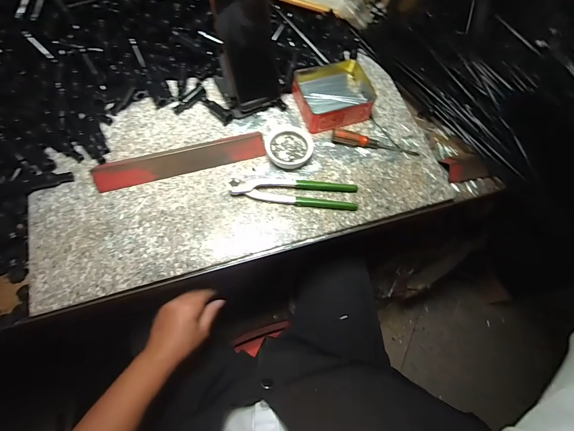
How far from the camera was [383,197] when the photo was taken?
49.2 centimetres

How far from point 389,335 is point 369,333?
26.82 inches

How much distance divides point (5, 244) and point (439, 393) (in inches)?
53.79

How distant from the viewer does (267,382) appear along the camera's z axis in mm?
330

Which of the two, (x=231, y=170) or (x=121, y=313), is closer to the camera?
(x=231, y=170)

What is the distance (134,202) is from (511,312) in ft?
4.490

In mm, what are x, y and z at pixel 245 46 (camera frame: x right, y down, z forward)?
(-119, -486, 874)

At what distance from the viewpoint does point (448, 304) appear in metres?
1.212

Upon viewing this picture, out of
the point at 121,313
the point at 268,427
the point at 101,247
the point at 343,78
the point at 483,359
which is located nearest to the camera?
the point at 268,427

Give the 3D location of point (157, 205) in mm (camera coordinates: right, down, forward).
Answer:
(-197, -16, 463)

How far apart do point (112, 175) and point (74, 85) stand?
0.581 ft

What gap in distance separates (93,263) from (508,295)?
4.483ft

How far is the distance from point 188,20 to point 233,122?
0.178m

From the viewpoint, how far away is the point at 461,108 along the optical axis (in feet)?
1.806

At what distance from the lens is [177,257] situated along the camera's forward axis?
0.436 m

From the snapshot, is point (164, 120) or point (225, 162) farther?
point (164, 120)

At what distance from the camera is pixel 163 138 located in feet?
1.674

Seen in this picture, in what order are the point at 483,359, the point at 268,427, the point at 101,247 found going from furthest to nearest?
1. the point at 483,359
2. the point at 101,247
3. the point at 268,427

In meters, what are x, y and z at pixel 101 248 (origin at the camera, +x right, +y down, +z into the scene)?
(-0.266, 0.048, 0.435)

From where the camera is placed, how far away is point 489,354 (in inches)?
46.70

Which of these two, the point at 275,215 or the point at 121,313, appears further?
the point at 121,313

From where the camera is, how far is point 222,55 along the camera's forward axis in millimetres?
459

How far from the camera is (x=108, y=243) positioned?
438 mm
